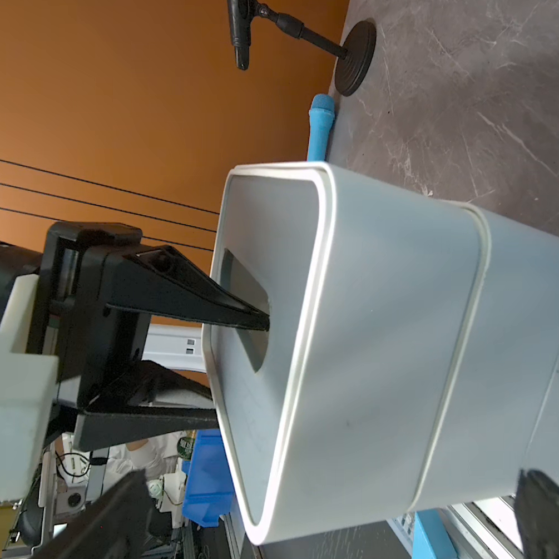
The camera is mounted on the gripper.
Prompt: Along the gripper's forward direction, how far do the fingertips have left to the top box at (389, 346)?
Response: 3.8 cm.

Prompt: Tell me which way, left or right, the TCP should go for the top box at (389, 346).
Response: Right.

